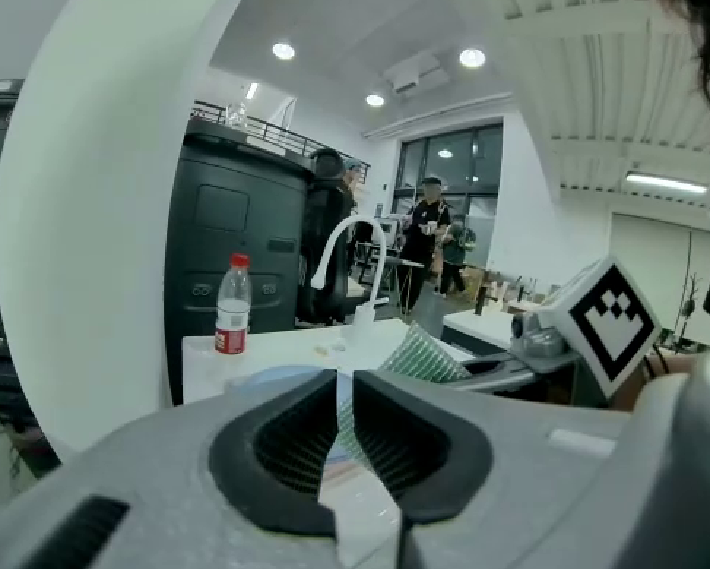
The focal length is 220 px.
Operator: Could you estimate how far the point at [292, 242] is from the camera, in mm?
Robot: 793
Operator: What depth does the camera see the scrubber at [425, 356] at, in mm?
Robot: 164
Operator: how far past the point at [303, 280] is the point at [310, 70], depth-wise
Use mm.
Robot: 3077
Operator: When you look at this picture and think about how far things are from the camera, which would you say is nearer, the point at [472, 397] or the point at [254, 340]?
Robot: point at [472, 397]
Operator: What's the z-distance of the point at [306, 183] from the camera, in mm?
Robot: 780
